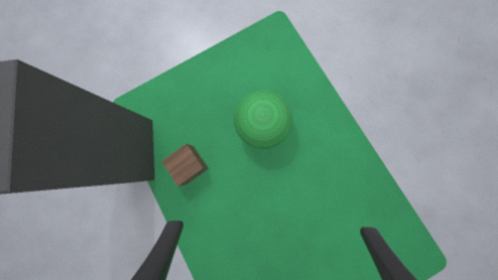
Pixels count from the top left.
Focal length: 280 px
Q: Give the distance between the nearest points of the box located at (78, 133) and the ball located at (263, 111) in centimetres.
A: 9.1
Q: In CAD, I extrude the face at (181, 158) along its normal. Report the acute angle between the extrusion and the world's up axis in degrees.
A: 0
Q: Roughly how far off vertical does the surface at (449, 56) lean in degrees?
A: 90
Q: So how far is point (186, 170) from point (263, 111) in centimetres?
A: 9.4
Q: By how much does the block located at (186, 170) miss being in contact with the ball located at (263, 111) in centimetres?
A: 4.5
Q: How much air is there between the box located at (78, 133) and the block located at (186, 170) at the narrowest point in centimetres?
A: 1.8
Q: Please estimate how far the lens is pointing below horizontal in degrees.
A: 83
